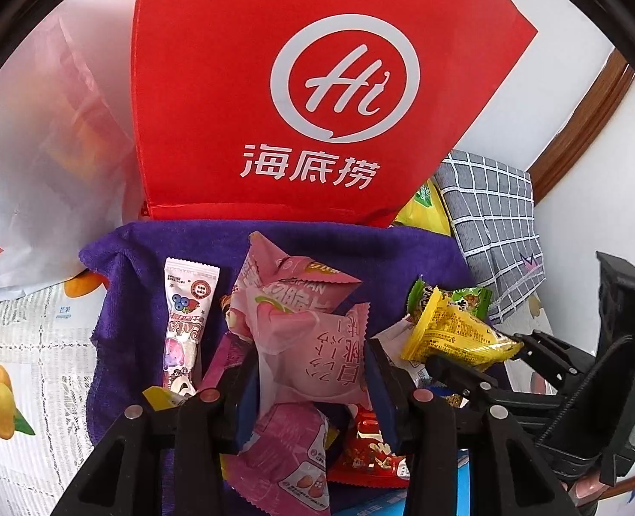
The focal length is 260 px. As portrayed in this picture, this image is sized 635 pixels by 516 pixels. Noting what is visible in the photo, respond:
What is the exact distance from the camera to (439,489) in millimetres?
36

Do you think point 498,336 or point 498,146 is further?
point 498,146

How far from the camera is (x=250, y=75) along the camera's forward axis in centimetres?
10.3

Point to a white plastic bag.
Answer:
(42,173)

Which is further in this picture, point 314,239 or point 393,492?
point 314,239

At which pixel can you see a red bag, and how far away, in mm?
[278,109], 125 mm

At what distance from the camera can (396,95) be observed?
5.07 inches

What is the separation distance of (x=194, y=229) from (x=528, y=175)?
586 mm

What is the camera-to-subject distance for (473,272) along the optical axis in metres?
0.264

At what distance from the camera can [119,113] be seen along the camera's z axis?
167 millimetres

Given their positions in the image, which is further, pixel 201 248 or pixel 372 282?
pixel 372 282

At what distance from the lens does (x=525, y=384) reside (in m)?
0.249

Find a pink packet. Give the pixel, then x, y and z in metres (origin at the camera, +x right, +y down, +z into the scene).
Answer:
(316, 354), at (0.000, 0.041, 0.108)

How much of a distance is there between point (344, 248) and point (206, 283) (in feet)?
0.409

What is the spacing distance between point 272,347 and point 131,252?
124 mm

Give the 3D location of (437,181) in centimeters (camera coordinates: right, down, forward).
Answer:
(14.5, -9.4, 28.7)

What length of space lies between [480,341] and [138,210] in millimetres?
291

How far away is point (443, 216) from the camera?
0.932ft

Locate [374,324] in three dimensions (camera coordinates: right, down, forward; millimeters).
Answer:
(49, 58, 220)

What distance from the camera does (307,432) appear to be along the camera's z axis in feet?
0.321
